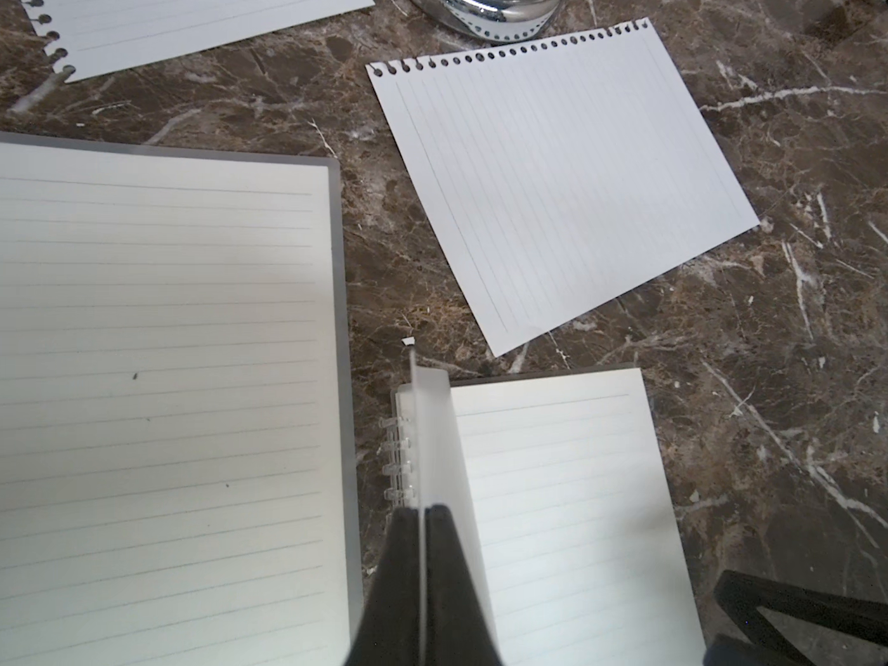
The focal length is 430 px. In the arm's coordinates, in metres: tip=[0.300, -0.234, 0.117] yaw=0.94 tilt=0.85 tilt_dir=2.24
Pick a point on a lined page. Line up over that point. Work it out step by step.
Lined page: pixel (568, 481)
Spot straight below the gripper: (349, 491)
Error right in the image ≈ 0.112 m
Error up in the image ≈ 0.001 m
Image right, in the arm's axes = (cos(yaw), sin(yaw)) = (cos(0.94), sin(0.94)) = (0.590, 0.808)
Image up, in the arm's axes = (-sin(yaw), cos(yaw)) = (-0.808, 0.590)
Move = error right × image right + error up × image up = 0.112 × (0.590, 0.808) + 0.001 × (-0.808, 0.590) = (0.065, 0.091) m
Goal = tip + move = (0.300, -0.234) + (0.065, 0.091) = (0.365, -0.143) m
Length of the move = √(0.065² + 0.091²) = 0.112 m
Lined up before moving (within 0.02 m)? 0.112 ≥ 0.02, so no
